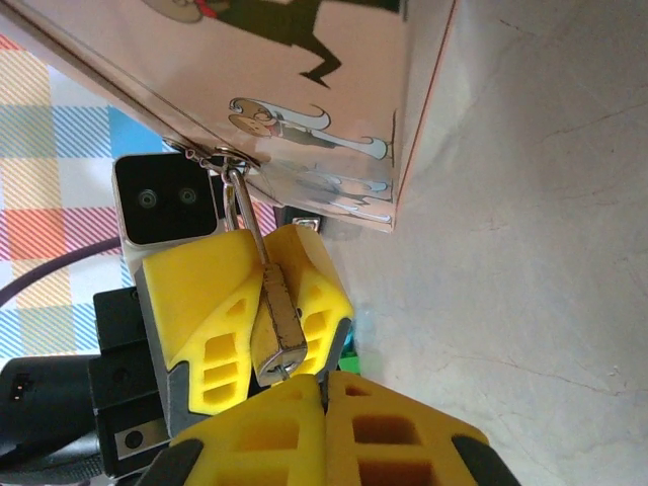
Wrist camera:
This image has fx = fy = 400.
Query: pixel [332, 251] further from lens than pixel [165, 234]
(Y/N)
Result: Y.
Query: Tell me which of pixel [114, 171] and pixel [340, 305] sits nearer to the lens.
Result: Pixel [340, 305].
Query: By what amount is pixel [85, 436] deeper than pixel [119, 417]?
Result: 4.3 cm.
Query: For this image, determine the depth of pixel [239, 448].
Result: 6.5 cm.
